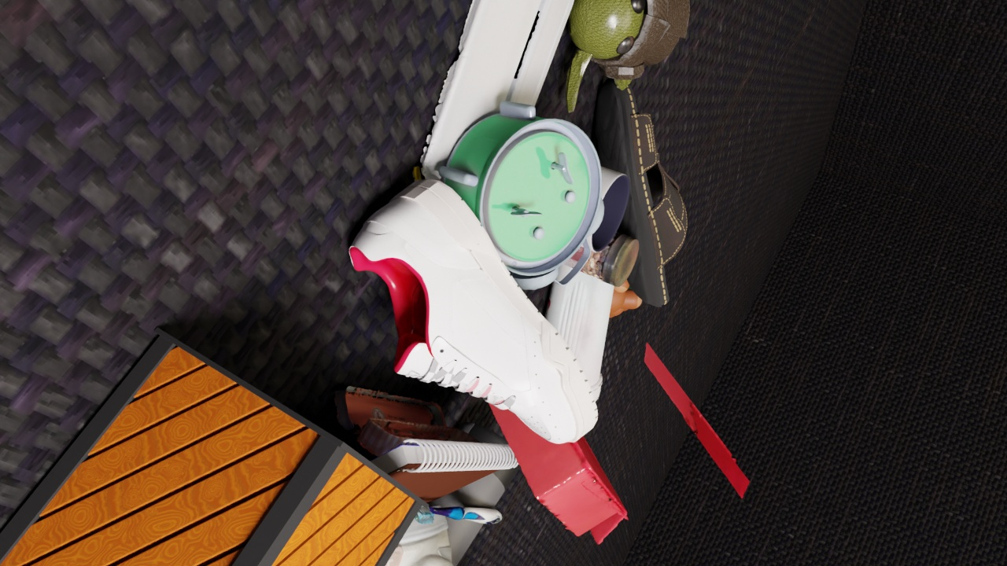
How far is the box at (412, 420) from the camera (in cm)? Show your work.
Edge pixels: (336, 414), (473, 441)
True span across the line of sight ≈ 12.3 cm
Span in the image = √((473 - 336)² + (441 - 414)²) = 140 px
Focal length ≈ 720 px
Distance from the camera = focal length · true span / span in the image = 720 · 12.3 / 140 = 63.3 cm
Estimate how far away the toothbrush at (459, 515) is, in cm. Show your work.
Edge pixels: (417, 514), (501, 514)
True span across the line of sight ≈ 8.1 cm
Span in the image = 501 - 417 = 84 px
Distance from the camera = focal length · true span / span in the image = 720 · 8.1 / 84 = 69.4 cm
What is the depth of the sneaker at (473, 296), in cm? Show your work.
Edge pixels: (393, 198), (569, 442)
True span across the line of sight ≈ 22.6 cm
Span in the image = √((569 - 393)² + (442 - 198)²) = 301 px
Distance from the camera = focal length · true span / span in the image = 720 · 22.6 / 301 = 54.1 cm
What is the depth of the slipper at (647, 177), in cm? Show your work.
Edge pixels: (611, 79), (666, 304)
True span across the line of sight ≈ 26.0 cm
Span in the image = √((666 - 611)² + (304 - 79)²) = 232 px
Distance from the camera = focal length · true span / span in the image = 720 · 26.0 / 232 = 80.7 cm
